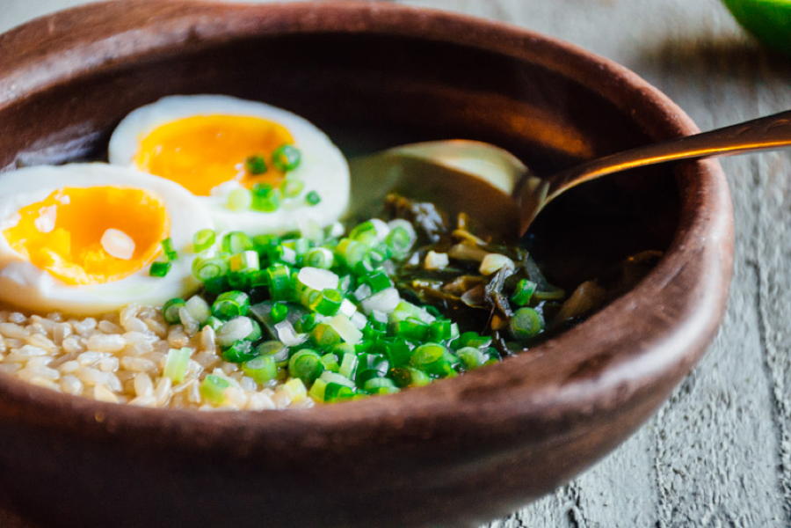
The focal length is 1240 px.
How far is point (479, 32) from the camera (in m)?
0.27
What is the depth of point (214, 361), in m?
0.23
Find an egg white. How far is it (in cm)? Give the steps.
Pixel: (306, 139)
Endpoints: (126, 116), (348, 197)
Span in the image = √((348 - 126)² + (197 - 116)²) = 236 px
Real span ≈ 5.2 cm
Depth = focal length × real span / span in the image = 1240 × 5.2 / 236 = 27.3 cm
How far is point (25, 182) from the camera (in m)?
0.26
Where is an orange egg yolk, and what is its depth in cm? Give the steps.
Pixel: (212, 150)
Endpoints: (136, 156), (293, 142)
Span in the image = √((293 - 136)² + (156 - 142)²) = 158 px
Real span ≈ 3.5 cm
Depth = focal length × real span / span in the image = 1240 × 3.5 / 158 = 27.5 cm
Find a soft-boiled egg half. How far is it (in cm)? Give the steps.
Pixel: (227, 153)
Endpoints: (119, 123), (348, 194)
Span in the image = √((348 - 119)² + (194 - 123)²) = 240 px
Real span ≈ 5.3 cm
Depth = focal length × real span / span in the image = 1240 × 5.3 / 240 = 27.4 cm
